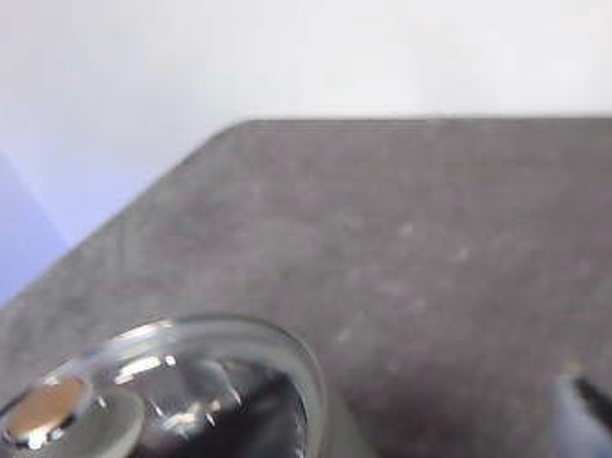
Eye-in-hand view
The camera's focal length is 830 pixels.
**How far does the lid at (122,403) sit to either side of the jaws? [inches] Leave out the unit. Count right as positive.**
-5.9

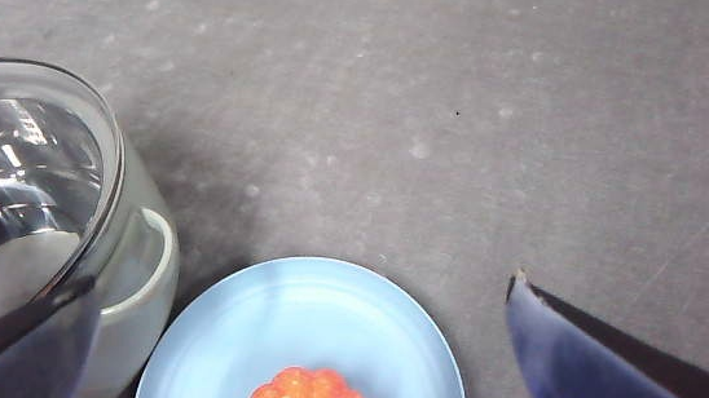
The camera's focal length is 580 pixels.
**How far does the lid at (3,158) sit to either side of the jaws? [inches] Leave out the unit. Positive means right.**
-8.7

